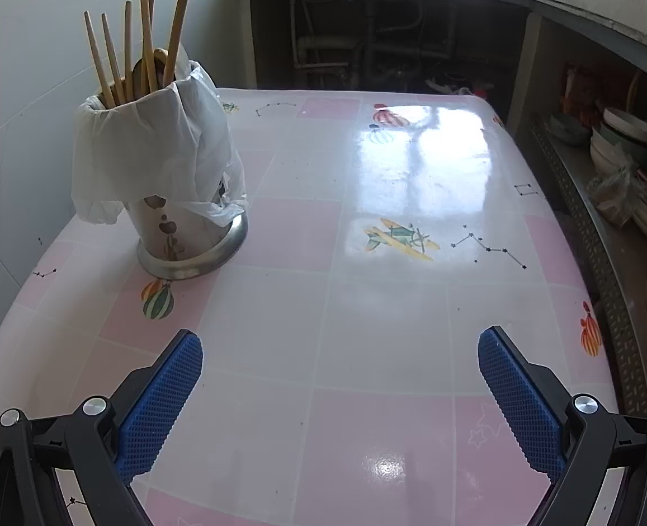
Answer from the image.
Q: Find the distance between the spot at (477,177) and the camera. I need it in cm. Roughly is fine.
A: 38 cm
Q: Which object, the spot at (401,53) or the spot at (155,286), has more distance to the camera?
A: the spot at (401,53)
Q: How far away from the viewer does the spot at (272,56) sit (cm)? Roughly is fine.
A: 129 cm
